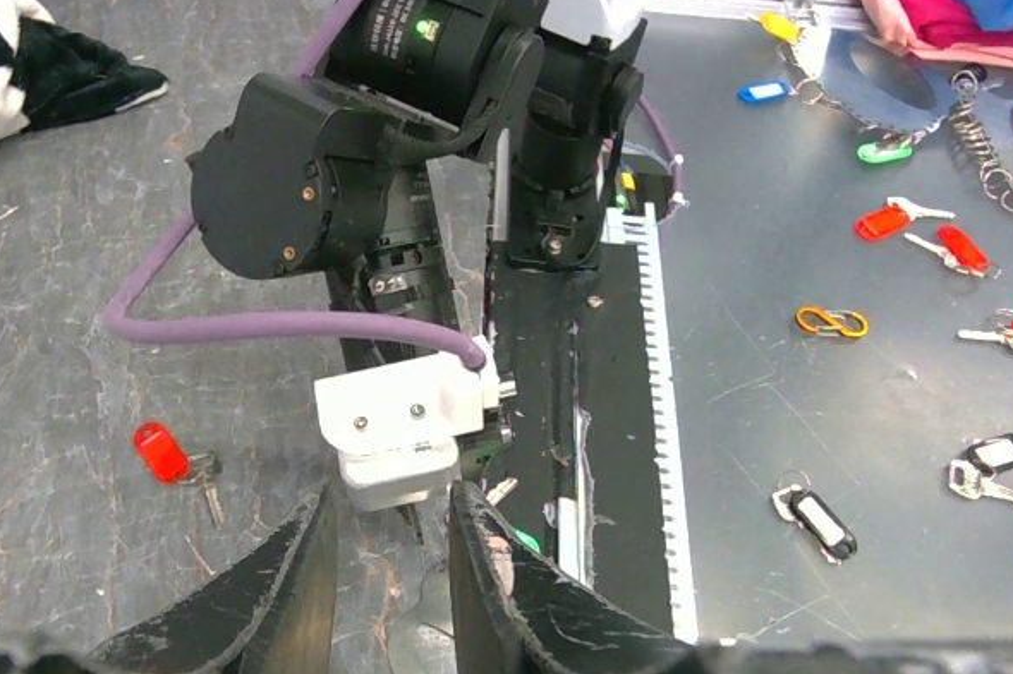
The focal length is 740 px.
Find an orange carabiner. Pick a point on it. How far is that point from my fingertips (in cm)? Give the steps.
Where the fingertips would meet: at (389, 498), depth ≈ 14.9 cm
Orange carabiner: at (835, 324), depth ≈ 53.5 cm
Forward = object depth - fingertip depth = 53.5 - 14.9 = 38.6 cm
Right of the fingertips ≈ 31.8 cm
Down from the fingertips ≈ -7.7 cm
Total distance = √(forward² + right² + down²) = √(38.6² + 31.8² + (-7.7)²) = 50.6 cm
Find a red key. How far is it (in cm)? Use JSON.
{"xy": [158, 446], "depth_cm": 46.8}
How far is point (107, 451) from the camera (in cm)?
47.1
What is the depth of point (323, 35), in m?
0.306
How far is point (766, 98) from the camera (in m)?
0.663
